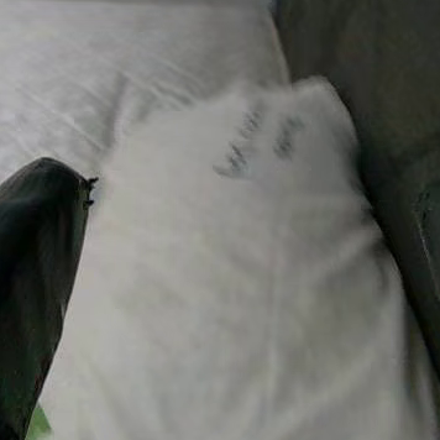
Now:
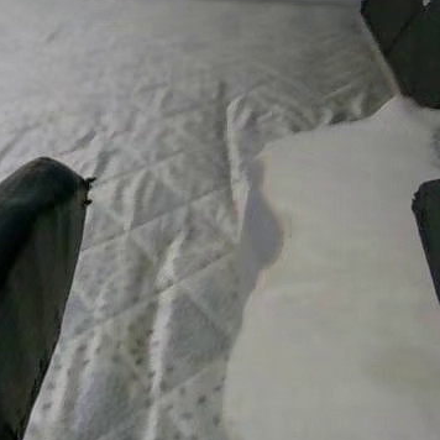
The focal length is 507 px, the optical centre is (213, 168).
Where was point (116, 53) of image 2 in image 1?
[25, 53]
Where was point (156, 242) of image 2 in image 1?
hidden
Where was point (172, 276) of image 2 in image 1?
hidden
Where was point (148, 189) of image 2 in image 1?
hidden
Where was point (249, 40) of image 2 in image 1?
[157, 38]
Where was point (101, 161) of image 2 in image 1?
out of view
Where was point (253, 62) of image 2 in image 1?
[157, 58]
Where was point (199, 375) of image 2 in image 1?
hidden
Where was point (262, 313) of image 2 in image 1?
hidden
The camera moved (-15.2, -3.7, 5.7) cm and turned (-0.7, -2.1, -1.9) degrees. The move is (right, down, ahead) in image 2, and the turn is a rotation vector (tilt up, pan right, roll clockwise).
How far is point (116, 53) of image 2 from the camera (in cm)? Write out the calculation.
Match in image 1: (25, 53)
Lens distortion: small
Without the rotation = (25, 53) rotated by (0.7, 2.1, 1.9) degrees = (49, 42)
Shift in x = 49 - 116 = -67 px
Pixels from centre = 49 - 213 = -164 px
Depth = (focal length · move right - pixels from centre · move ahead) / shift = (507 · (-15.2) - (-164) · 5.7) / (-67) = (-7706.4 - (-934.8)) / (-67) = -6771.6 / (-67) = 101.1 cm
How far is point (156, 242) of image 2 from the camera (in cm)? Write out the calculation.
Match in image 1: hidden, so can't triangulate
Estimated depth ≈ 60.7 cm
